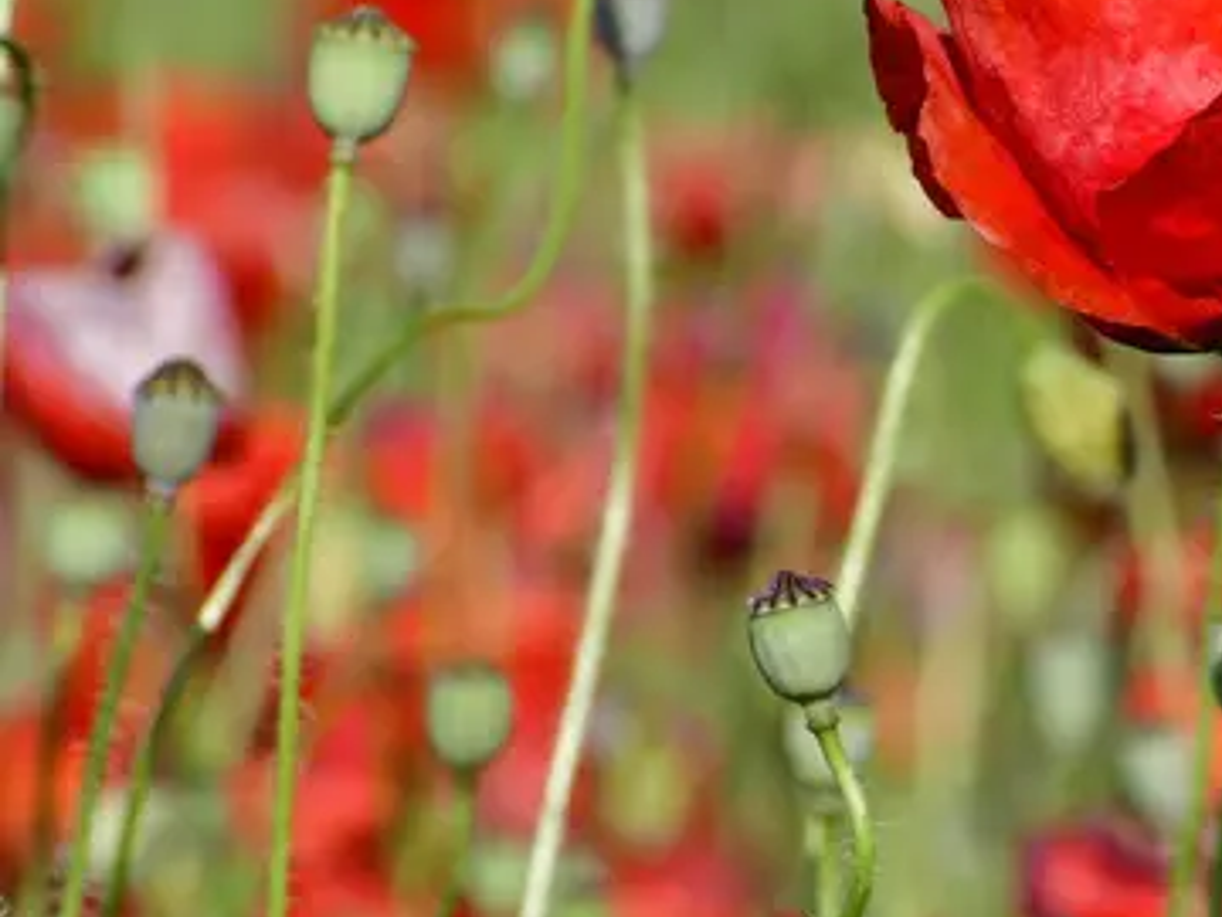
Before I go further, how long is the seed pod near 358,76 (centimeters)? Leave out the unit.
1.7

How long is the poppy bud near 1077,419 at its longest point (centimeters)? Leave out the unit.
2.1

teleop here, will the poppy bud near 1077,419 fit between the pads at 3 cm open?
Yes

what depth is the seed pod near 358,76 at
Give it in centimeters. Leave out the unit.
62.9

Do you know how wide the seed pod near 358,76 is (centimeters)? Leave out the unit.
1.1

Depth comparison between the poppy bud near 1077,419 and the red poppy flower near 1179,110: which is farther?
poppy bud

